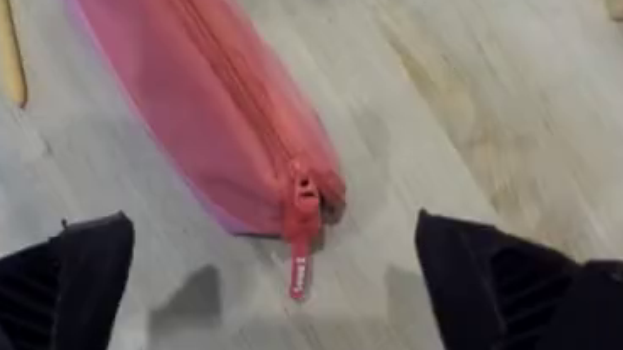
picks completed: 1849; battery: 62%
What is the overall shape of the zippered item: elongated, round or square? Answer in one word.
Elongated
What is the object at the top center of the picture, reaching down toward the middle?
A pinkish-red zippered pouch
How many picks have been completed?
1849 picks
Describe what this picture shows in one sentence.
A pinkish-red zippered pouch lies on a pale wooden surface between two black gripper fingers.
How far is the surface at (259, 310) from where the picture was taken?
About 0.360 meters.
Tell me the distance from the viewpoint to the surface at (522, 70).
About 0.394 meters.
